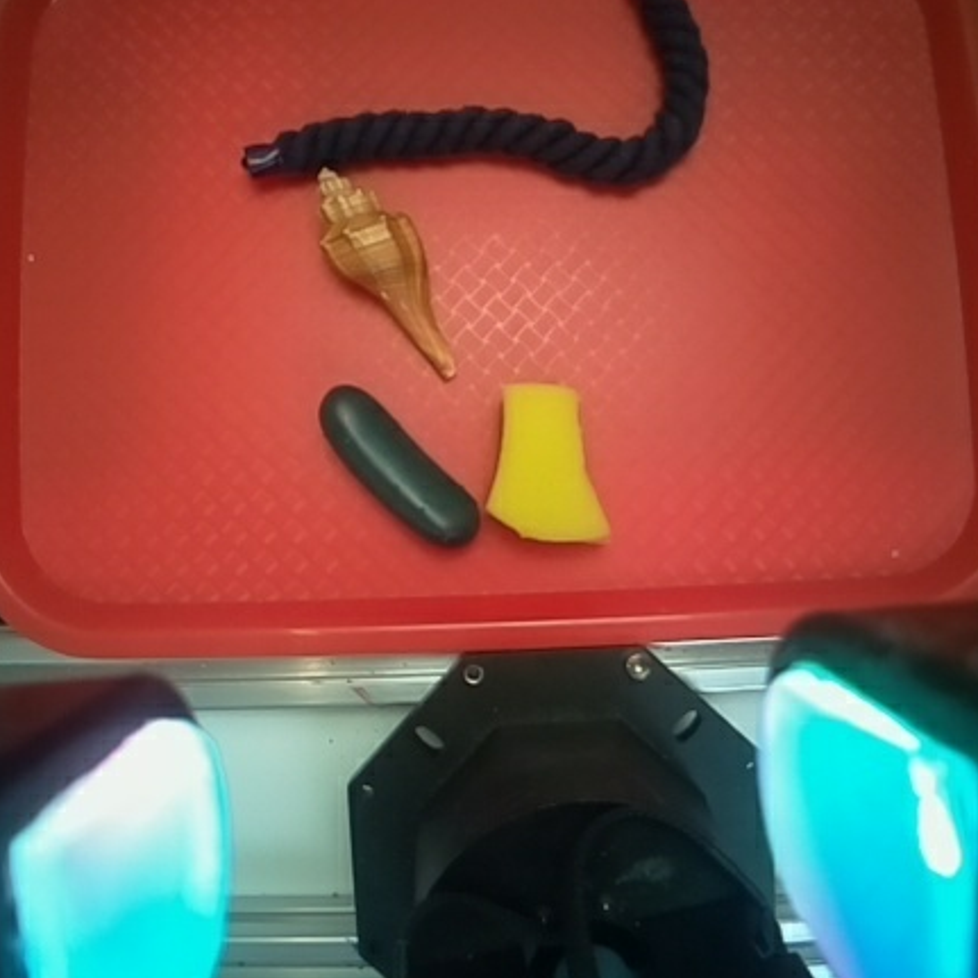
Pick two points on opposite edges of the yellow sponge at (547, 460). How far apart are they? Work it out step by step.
Physical size ≈ 5.7 cm
Endpoints: (547, 384), (547, 541)
Size in the image = 541 - 384 = 157 px
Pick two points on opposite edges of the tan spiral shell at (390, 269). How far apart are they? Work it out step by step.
Physical size ≈ 2.8 cm
Endpoints: (368, 292), (421, 239)
Size in the image = sqrt((421 - 368)^2 + (292 - 239)^2) = 75 px
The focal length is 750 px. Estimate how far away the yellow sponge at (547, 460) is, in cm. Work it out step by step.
Distance from the camera = focal length * physical size / size in the image = 750 * 5.7 / 157 = 27.2 cm
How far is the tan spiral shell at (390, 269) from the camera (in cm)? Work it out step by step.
Distance from the camera = focal length * physical size / size in the image = 750 * 2.8 / 75 = 28.0 cm
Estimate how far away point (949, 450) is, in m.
0.288
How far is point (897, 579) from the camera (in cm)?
28.2
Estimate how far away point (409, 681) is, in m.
0.283
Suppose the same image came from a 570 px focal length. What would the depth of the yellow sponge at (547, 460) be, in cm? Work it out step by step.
Distance from the camera = focal length * physical size / size in the image = 570 * 5.7 / 157 = 20.7 cm
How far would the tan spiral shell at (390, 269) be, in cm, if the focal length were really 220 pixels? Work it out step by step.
Distance from the camera = focal length * physical size / size in the image = 220 * 2.8 / 75 = 8.2 cm
